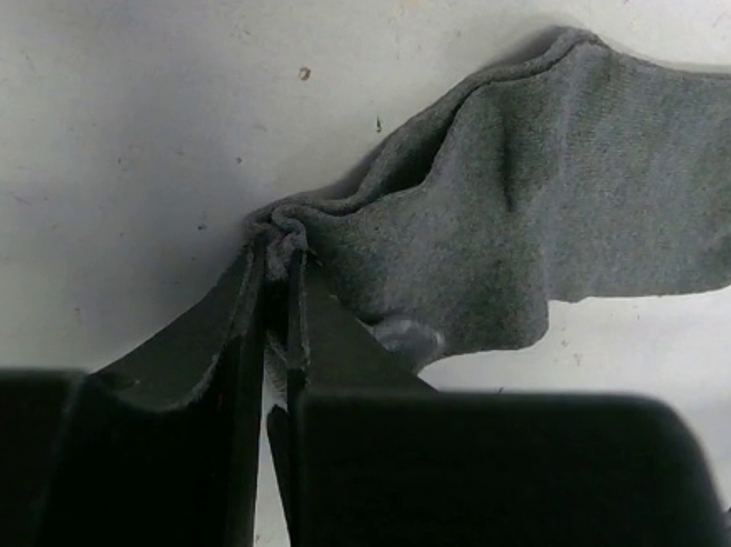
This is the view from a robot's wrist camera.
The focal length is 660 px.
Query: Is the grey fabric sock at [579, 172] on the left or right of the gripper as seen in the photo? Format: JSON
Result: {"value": "right"}
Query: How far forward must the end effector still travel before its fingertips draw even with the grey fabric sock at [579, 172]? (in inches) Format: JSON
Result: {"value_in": 1.8}
